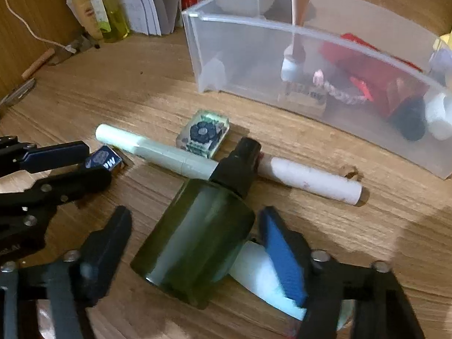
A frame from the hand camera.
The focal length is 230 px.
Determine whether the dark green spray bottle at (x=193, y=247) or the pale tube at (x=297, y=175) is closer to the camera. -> the dark green spray bottle
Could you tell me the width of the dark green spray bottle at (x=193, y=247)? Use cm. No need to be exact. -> 4 cm
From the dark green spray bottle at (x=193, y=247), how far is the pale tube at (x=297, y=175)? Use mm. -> 78 mm
